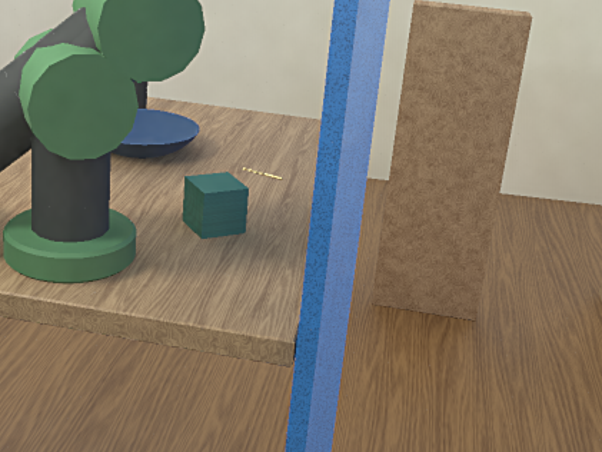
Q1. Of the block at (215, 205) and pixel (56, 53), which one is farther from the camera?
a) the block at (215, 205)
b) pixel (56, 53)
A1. a

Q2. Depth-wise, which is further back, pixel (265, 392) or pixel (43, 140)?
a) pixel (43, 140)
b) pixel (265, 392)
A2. b

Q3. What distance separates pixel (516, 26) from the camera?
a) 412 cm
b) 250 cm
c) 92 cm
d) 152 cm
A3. b

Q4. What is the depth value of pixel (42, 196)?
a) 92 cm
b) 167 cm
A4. a

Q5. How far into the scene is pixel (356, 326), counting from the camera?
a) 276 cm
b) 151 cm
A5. a

